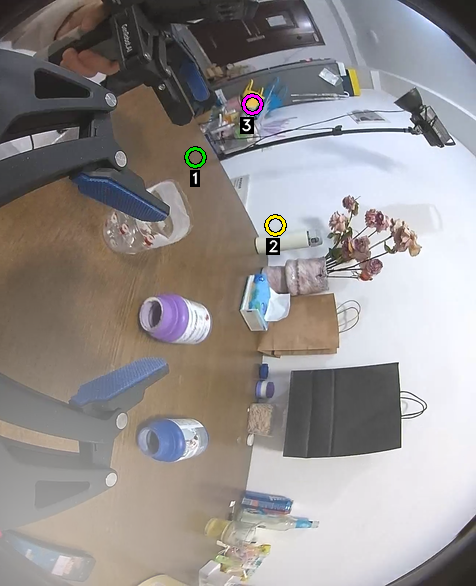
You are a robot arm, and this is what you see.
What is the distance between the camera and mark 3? approximately 172.2 cm
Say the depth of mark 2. approximately 107.6 cm
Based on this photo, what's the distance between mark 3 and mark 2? approximately 170.6 cm
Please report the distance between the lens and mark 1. approximately 45.7 cm
